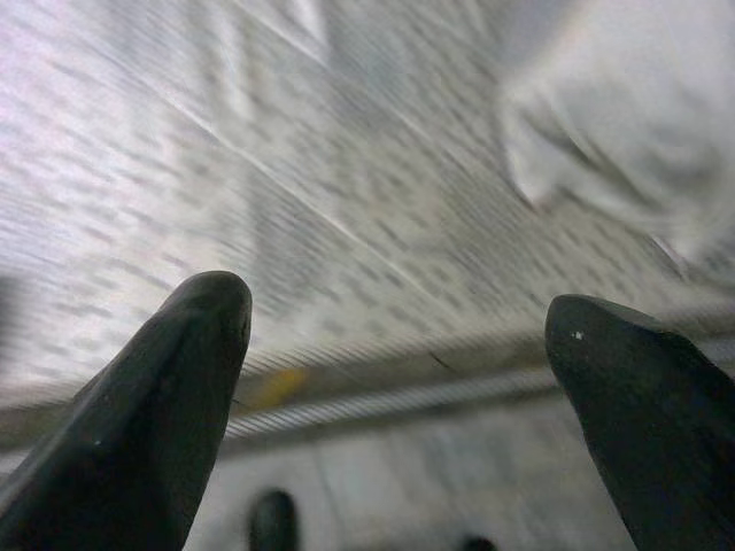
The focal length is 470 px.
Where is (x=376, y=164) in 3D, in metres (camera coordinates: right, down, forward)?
(0.003, -0.081, 0.337)

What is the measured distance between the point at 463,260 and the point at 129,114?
0.256 meters

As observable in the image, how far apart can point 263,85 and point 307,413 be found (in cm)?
24.0

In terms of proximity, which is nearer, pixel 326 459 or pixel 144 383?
pixel 144 383

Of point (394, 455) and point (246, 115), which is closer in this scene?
point (246, 115)

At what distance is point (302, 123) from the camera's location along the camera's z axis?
0.340 metres

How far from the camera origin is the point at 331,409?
31.7cm

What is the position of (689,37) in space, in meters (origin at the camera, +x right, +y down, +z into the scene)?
(0.170, -0.128, 0.249)

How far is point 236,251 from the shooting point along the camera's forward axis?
0.305 m

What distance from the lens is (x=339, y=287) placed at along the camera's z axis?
30.7cm

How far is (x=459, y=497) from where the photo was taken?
0.683 metres

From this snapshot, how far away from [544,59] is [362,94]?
13.5cm

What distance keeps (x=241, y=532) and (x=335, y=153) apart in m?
0.551

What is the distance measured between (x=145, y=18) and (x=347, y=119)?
0.174 metres

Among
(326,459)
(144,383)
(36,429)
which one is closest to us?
(144,383)

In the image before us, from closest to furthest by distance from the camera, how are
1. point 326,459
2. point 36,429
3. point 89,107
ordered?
point 36,429
point 89,107
point 326,459

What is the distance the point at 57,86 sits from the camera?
327 mm

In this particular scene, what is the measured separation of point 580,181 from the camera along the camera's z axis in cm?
32.7

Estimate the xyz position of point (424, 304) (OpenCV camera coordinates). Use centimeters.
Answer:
(3.5, 1.9, 31.1)

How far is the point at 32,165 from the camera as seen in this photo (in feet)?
1.006

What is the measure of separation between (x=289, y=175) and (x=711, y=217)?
281 mm

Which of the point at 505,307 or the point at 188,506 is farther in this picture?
the point at 505,307

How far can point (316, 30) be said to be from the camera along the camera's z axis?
1.212ft
